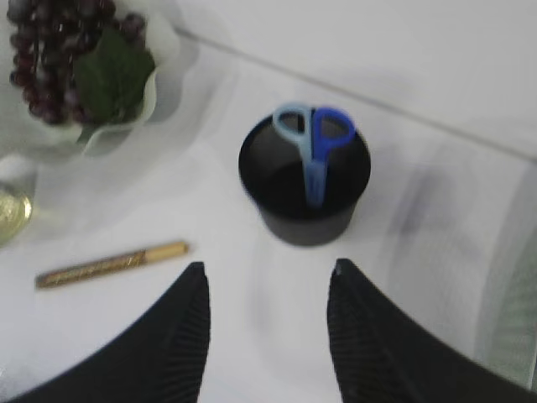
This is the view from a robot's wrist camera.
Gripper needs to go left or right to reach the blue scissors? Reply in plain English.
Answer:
I'm going with right.
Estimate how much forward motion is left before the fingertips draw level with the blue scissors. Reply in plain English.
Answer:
Still 0.161m.
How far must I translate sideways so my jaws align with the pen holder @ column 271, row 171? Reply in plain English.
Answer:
Should be 0.008m to the right.
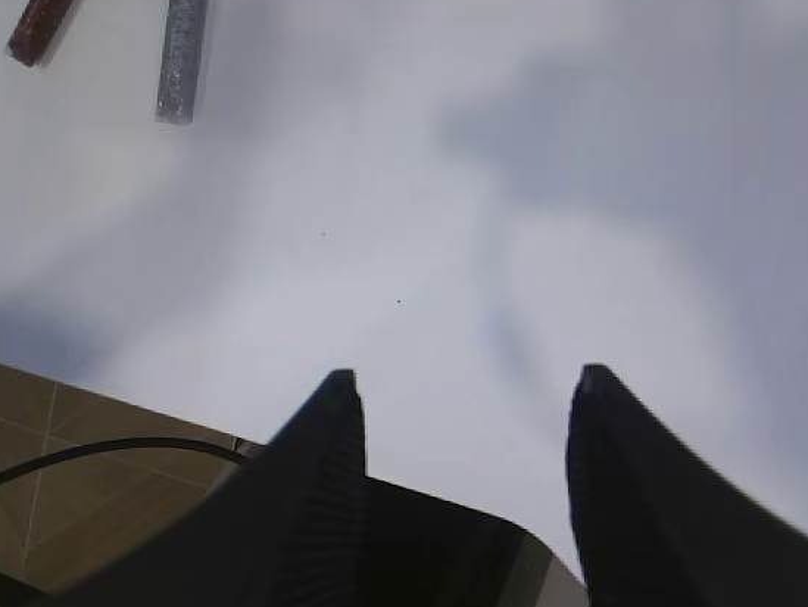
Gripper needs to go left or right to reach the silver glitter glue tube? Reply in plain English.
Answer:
I'm going with left.
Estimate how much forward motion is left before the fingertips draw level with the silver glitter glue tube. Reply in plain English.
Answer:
Still 0.258m.
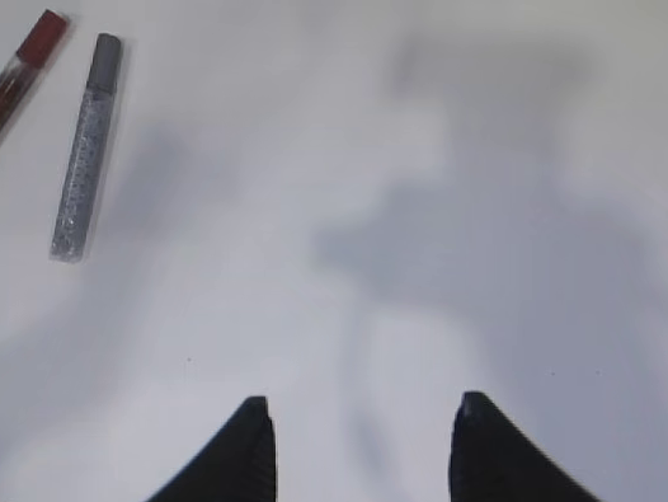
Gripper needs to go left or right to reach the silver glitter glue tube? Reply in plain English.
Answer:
I'm going with left.
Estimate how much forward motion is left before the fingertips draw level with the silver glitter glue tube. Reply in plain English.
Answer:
Still 0.255m.
